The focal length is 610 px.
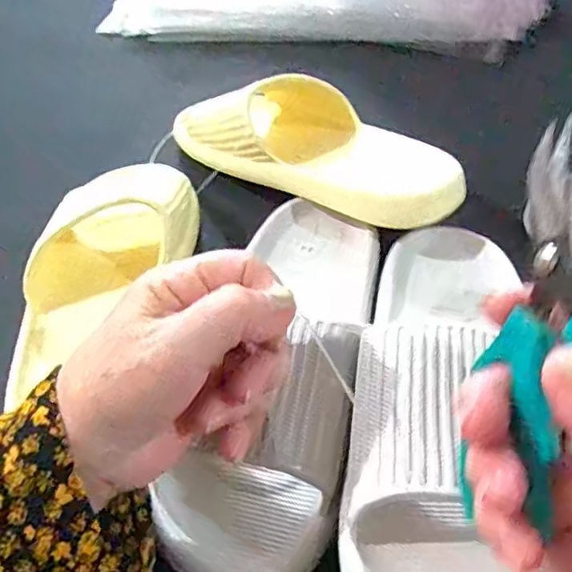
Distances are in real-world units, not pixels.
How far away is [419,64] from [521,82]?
0.350 ft

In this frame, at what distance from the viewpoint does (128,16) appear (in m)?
0.691

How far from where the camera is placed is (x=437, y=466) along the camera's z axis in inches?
9.49

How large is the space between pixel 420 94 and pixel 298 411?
1.496 ft

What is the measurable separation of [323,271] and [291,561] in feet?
0.580

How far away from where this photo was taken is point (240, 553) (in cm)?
27.1

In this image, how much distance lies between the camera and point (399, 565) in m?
0.237

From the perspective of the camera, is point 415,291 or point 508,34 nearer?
point 415,291

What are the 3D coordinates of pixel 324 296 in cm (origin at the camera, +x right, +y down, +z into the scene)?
(2.3, 0.6, 36.1)

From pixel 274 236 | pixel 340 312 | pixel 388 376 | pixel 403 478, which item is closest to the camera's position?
pixel 403 478

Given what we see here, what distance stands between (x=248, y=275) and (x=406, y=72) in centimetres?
45.8

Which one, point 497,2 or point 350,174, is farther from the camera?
point 497,2

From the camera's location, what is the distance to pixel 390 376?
10.44 inches

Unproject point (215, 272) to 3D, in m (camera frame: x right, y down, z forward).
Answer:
(-0.029, -0.005, 0.248)

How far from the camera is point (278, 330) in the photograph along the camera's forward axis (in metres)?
0.238

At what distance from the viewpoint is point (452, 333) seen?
272 millimetres

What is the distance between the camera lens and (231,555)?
27.1 centimetres

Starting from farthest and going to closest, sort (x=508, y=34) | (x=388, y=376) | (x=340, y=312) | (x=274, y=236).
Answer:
(x=508, y=34) → (x=274, y=236) → (x=340, y=312) → (x=388, y=376)

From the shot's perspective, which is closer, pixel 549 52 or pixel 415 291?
pixel 415 291

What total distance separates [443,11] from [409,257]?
329 millimetres

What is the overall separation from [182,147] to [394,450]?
334 mm

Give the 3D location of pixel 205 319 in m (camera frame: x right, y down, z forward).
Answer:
(-0.029, 0.012, 0.221)

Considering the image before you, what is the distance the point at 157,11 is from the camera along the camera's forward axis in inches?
26.41
